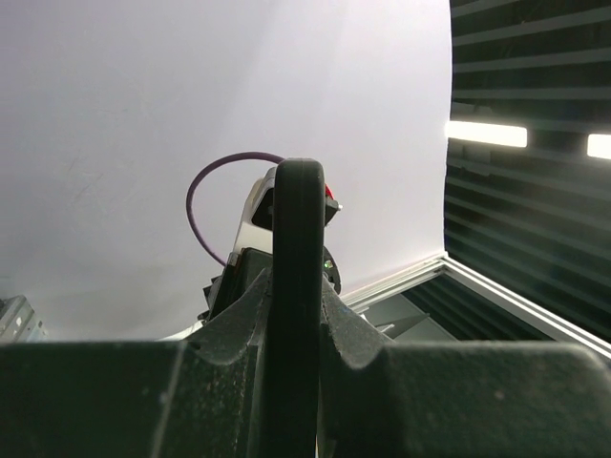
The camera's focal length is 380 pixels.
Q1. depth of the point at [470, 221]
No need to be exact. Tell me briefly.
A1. Estimated at 326 cm.

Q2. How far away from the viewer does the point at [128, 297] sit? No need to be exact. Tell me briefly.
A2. 76 cm from the camera.

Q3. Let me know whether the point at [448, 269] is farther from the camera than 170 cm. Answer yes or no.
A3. no

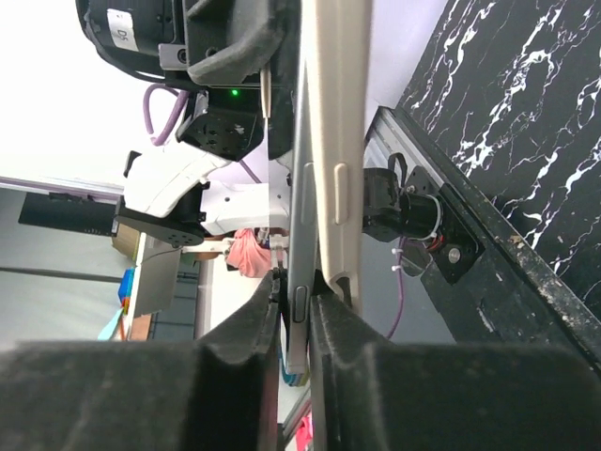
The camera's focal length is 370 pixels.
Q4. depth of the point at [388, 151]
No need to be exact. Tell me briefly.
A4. Estimated at 69 cm.

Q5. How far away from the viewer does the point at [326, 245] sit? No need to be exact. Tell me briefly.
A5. 9 cm from the camera.

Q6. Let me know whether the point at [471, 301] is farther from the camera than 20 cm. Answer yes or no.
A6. yes

